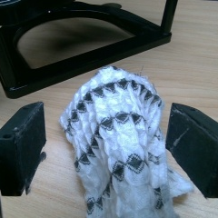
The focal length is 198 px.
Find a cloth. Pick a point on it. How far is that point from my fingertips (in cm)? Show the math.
Where the fingertips would meet: at (104, 124), depth ~ 11.2 cm
Cloth: at (120, 132), depth ~ 12.5 cm
Forward = object depth - fingertip depth = 12.5 - 11.2 = 1.3 cm
Right of the fingertips ~ 1.1 cm
Down from the fingertips ~ 0.6 cm
Total distance = sqrt(forward**2 + right**2 + down**2) = sqrt(1.3**2 + 1.1**2 + 0.6**2) = 1.8 cm
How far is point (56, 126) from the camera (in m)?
0.20
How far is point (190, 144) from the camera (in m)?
0.09
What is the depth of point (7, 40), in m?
0.31
